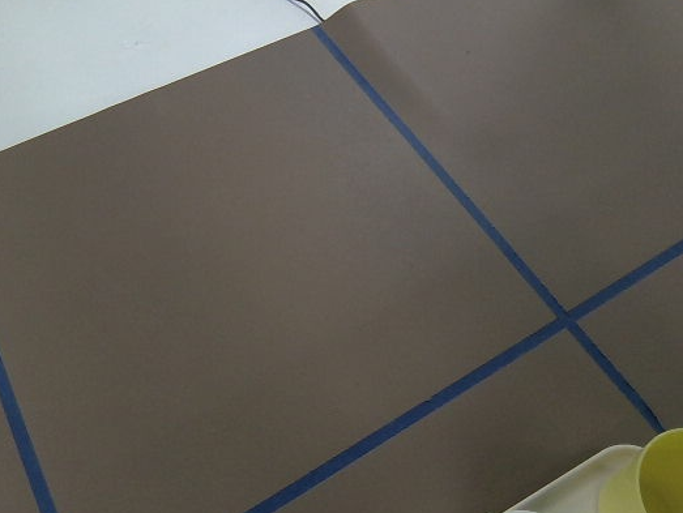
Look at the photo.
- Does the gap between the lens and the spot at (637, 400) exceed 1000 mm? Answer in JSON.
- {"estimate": false}
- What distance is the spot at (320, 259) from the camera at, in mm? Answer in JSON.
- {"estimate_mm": 510}
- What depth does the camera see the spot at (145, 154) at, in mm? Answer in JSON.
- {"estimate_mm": 558}
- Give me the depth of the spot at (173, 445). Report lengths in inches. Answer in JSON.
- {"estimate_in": 16.9}
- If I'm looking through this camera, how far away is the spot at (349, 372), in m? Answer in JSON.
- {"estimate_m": 0.461}
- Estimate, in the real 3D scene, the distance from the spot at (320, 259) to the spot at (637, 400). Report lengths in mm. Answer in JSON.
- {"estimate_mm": 267}
